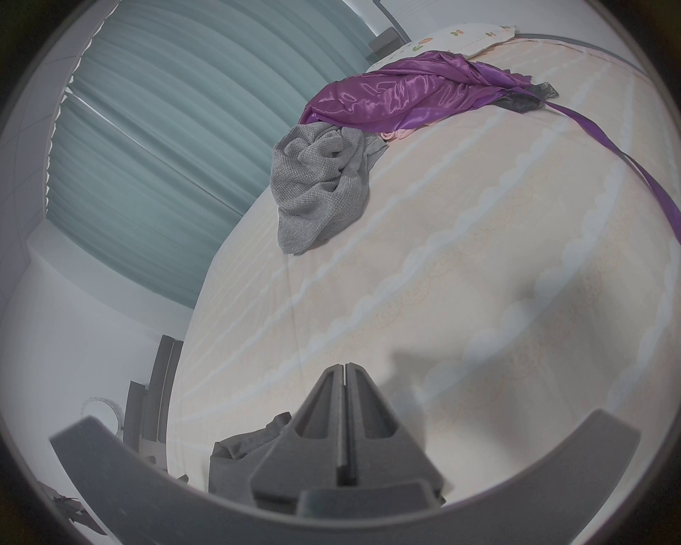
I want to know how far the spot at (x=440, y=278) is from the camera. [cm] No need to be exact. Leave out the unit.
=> 12
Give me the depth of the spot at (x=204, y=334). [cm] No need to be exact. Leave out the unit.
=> 48
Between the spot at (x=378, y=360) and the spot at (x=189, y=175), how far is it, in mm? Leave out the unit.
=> 1721
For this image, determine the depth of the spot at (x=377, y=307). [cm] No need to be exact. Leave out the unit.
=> 14
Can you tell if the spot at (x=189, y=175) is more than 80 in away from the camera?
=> No.
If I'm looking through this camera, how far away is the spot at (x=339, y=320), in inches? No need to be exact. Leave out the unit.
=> 6
